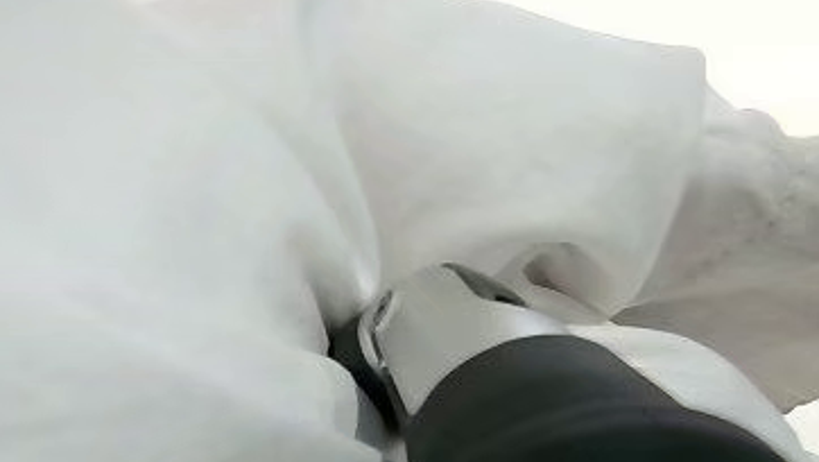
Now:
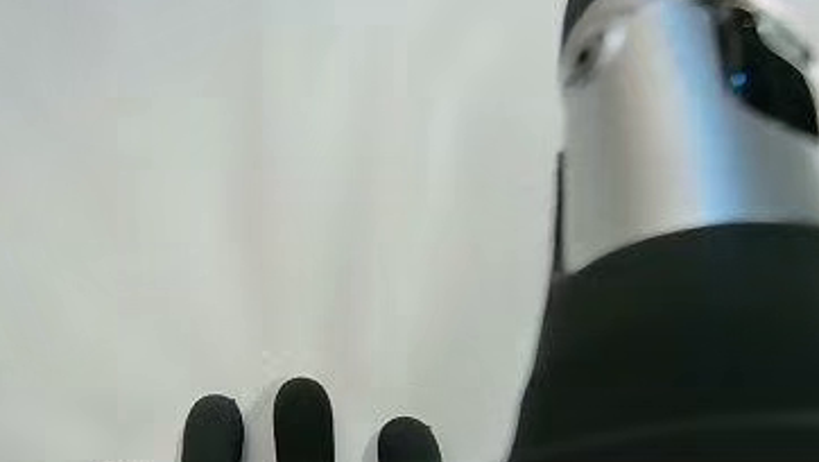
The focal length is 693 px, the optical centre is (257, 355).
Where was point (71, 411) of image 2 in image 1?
out of view
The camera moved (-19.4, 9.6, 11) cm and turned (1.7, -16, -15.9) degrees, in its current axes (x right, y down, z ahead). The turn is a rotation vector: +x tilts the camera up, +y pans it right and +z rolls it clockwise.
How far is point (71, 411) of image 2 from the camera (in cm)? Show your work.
Match in image 1: out of view, so can't triangulate
Depth by eye ≈ 13.9 cm
